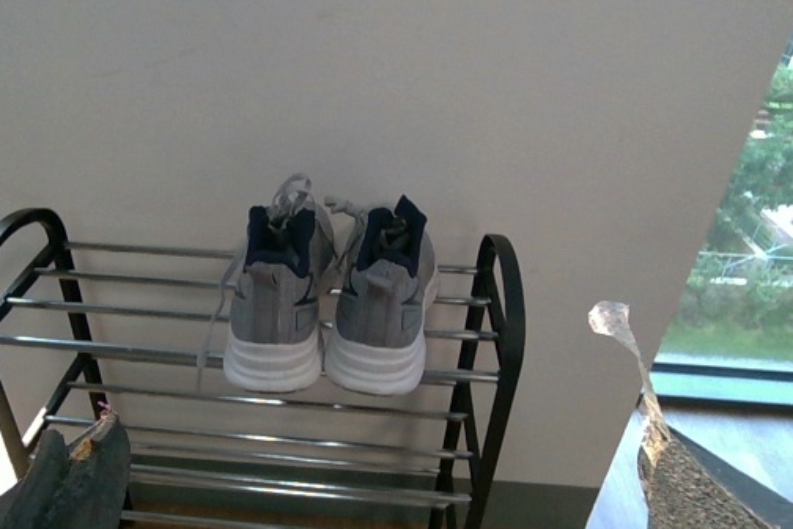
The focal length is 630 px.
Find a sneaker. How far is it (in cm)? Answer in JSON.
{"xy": [376, 351], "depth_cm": 49.2}
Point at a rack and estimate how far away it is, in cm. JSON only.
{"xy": [425, 444], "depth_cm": 87.7}
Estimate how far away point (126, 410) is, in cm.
89.2
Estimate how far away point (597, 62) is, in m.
0.56
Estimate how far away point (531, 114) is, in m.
0.59
